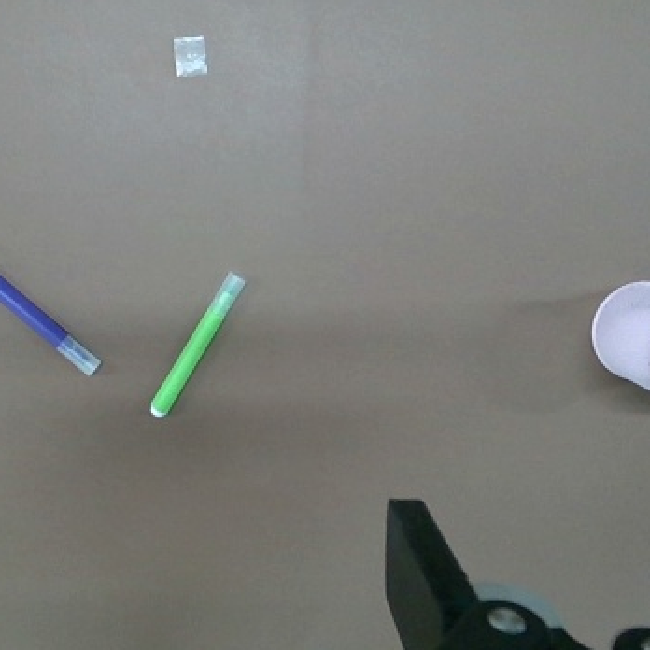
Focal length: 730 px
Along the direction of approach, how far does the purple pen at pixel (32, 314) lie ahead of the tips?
Approximately 41.6 centimeters
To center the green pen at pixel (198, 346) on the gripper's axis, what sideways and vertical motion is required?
0.8 centimeters to the left, 5.8 centimeters down
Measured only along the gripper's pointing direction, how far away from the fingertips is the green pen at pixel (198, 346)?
Approximately 41.3 centimeters
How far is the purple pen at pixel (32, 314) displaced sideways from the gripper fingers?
14.1 centimeters to the left
